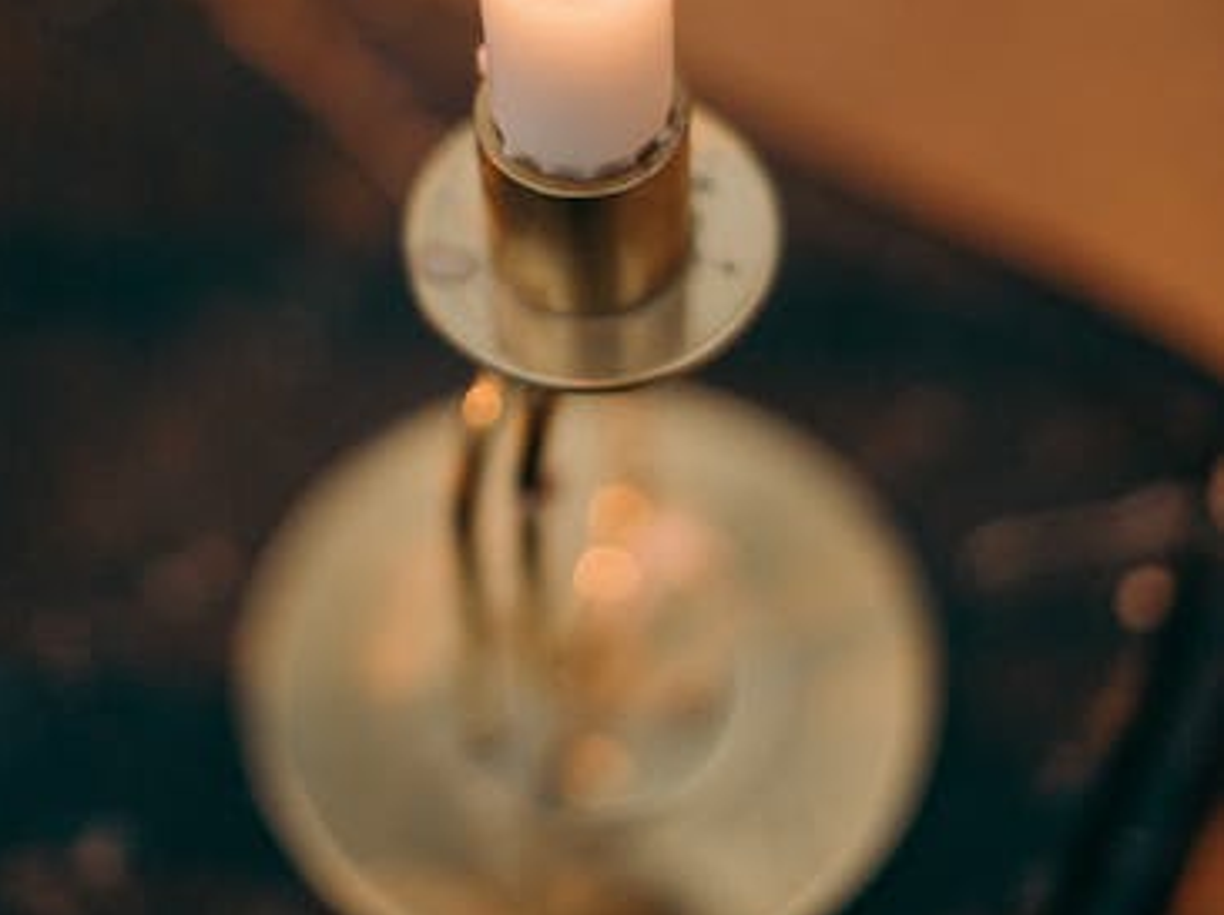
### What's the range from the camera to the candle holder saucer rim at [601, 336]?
0.353 m

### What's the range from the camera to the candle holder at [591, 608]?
0.476 m

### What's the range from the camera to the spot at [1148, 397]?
0.505 m

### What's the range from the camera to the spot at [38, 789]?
0.475 m

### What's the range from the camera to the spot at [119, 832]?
0.471 m

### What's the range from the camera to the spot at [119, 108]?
0.552 m

